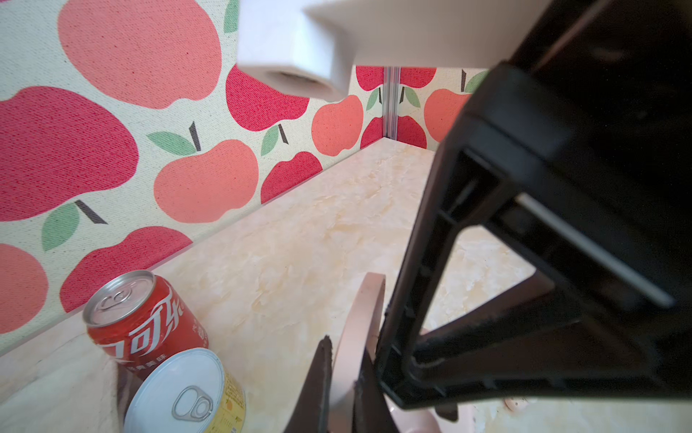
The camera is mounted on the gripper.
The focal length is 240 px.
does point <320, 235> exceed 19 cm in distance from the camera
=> yep
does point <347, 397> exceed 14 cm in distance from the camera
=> nope
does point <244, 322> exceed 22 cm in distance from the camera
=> yep
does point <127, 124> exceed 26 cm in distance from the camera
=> yep
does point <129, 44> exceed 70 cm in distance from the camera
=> nope
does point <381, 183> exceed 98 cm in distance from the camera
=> nope
